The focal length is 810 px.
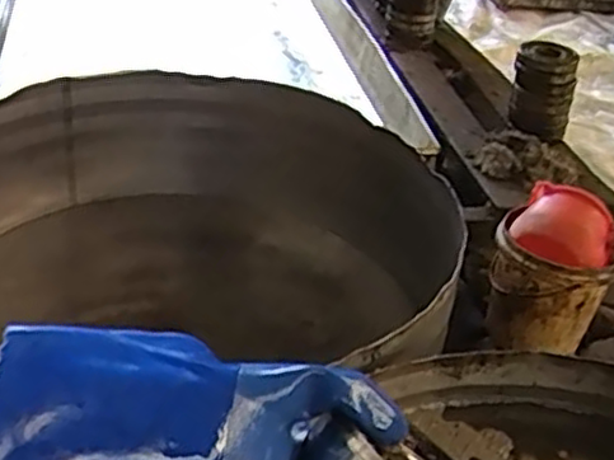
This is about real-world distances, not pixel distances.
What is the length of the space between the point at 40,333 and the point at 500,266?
88.2 centimetres

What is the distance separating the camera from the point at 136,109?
3.564ft

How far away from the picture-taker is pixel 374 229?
3.434 feet

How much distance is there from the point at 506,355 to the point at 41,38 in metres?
1.683

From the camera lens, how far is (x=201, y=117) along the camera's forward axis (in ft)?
3.653

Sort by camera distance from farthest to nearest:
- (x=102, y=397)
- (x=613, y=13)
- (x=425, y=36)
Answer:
(x=613, y=13)
(x=425, y=36)
(x=102, y=397)

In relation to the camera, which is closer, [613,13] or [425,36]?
[425,36]

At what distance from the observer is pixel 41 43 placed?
2035 mm

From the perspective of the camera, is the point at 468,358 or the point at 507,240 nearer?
the point at 468,358

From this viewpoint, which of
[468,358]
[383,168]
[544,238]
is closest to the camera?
[468,358]

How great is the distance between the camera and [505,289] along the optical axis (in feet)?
3.840

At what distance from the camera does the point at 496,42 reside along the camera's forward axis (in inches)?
92.53

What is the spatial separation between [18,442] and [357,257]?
746 mm

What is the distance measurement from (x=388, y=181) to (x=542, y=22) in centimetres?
177.3

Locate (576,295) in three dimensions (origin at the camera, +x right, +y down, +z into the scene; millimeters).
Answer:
(370, 90, 1103)

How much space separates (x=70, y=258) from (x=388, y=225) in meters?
0.417

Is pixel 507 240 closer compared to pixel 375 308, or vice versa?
pixel 375 308

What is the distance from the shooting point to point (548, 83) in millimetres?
1568

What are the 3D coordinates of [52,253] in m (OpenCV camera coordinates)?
(-0.327, 0.030, 1.062)

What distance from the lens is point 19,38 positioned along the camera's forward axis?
6.615 ft

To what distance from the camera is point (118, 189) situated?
1.152m

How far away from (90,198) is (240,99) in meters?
0.253

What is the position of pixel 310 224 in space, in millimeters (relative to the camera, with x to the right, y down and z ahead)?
(5, -8, 1114)
